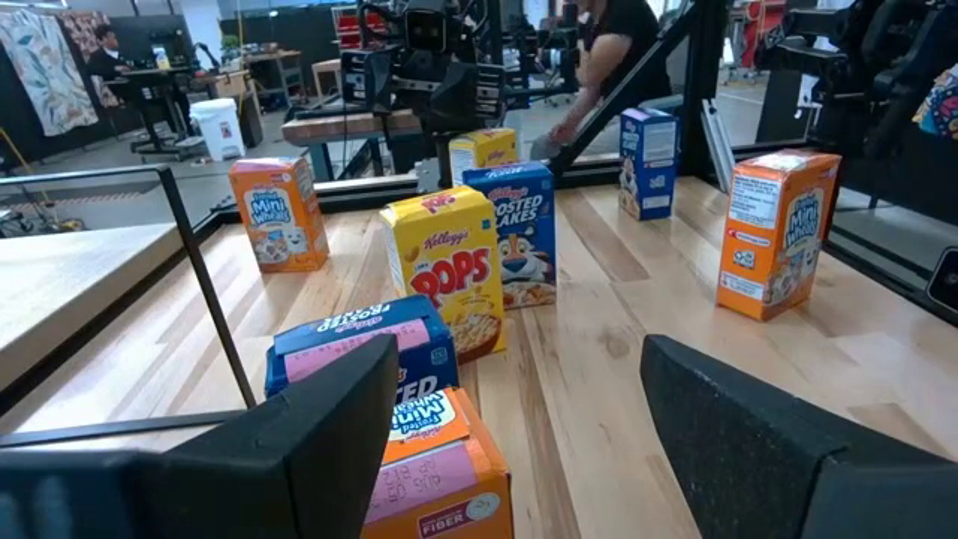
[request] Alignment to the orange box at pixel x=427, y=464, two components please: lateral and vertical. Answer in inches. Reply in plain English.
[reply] For a straight-on approach to the orange box at pixel x=427, y=464, shift the end effector 1.1 inches left and 2.3 inches down.
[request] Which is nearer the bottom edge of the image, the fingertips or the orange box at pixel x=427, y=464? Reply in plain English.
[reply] The orange box at pixel x=427, y=464 is closer to the bottom edge than the fingertips.
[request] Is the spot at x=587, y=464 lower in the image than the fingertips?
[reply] Yes.
